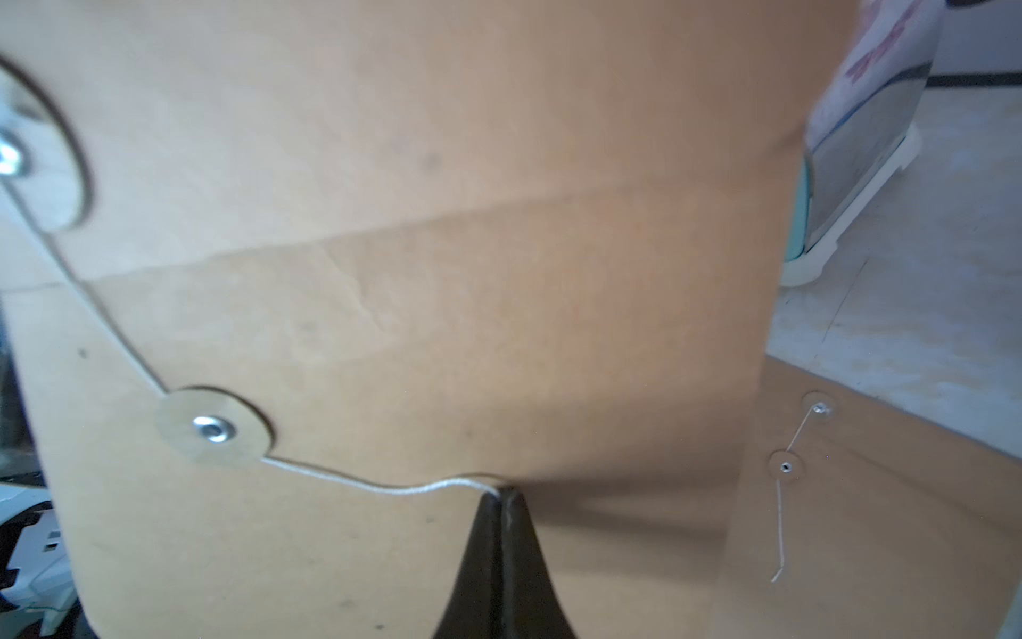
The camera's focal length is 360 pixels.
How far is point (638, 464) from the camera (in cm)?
8.6
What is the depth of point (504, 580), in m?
0.067
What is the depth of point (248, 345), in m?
0.073
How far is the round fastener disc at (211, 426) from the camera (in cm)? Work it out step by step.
True size ≈ 2.8 cm
Endpoints: (156, 424), (270, 429)
Size in the image = √((270 − 156)² + (429 − 424)²) = 114 px
Depth = focal length × true size ÷ size in the image = 360 × 2.8 ÷ 114 = 8.8 cm
